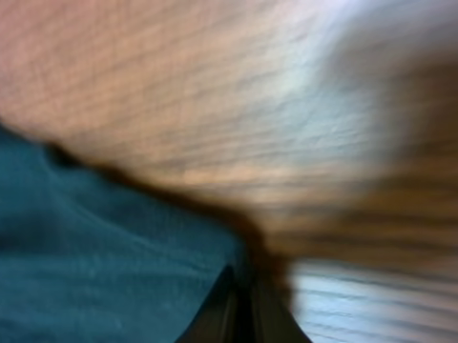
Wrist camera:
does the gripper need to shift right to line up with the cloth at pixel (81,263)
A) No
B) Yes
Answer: A
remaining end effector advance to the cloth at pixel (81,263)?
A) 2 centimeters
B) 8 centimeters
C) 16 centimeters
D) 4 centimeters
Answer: D
